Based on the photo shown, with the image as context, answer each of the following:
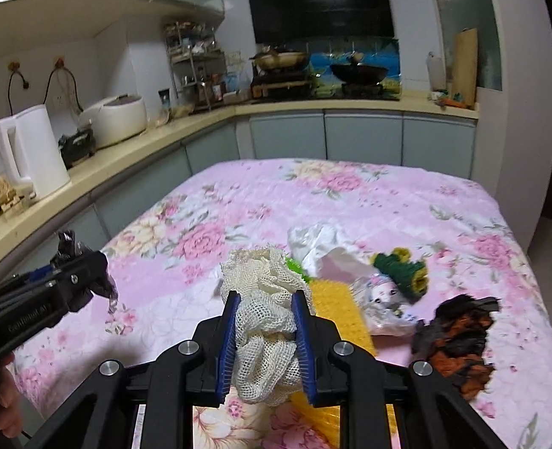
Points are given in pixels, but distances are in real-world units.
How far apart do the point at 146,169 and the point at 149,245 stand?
427 mm

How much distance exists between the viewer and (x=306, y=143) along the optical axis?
1.192 meters

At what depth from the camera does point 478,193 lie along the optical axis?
0.401 meters

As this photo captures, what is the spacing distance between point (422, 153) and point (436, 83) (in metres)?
0.627

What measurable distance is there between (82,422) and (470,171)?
1.424 meters

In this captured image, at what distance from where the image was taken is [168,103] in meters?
1.135

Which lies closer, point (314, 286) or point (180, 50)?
point (314, 286)

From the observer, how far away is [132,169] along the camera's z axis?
0.647 m

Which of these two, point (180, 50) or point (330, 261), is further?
point (180, 50)

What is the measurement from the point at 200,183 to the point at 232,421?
0.470 m

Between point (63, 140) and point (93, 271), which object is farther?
point (63, 140)

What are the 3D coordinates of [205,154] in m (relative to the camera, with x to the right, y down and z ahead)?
(-0.283, -0.285, 1.011)

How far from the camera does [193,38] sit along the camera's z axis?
3.942ft

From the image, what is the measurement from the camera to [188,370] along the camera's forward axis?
6.6cm

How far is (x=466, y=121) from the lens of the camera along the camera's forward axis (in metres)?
0.891

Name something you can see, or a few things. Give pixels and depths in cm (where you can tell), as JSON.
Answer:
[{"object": "pink floral tablecloth", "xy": [375, 195], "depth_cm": 41.9}, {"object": "bunched cream mesh cloth", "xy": [266, 318]}]

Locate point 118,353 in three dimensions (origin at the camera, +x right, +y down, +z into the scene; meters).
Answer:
(-0.159, 0.129, 0.205)

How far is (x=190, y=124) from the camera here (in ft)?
2.909
